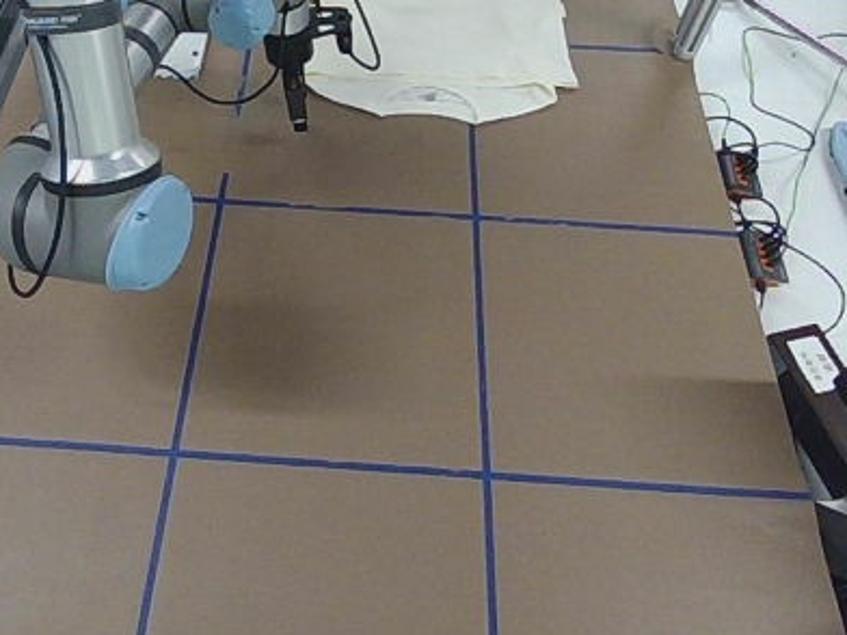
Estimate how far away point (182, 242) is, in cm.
82.0
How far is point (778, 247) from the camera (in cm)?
127.5
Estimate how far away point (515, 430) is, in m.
1.04
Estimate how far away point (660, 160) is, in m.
1.30
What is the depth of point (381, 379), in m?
1.08
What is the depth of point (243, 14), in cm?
100.1
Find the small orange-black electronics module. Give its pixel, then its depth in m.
(737, 169), 1.383 m
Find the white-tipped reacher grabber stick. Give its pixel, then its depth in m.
(804, 35), 1.588 m
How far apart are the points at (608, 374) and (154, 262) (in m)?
0.66
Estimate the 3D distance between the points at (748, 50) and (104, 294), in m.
1.34
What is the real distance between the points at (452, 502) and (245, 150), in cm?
63.8
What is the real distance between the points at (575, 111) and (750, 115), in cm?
39.6
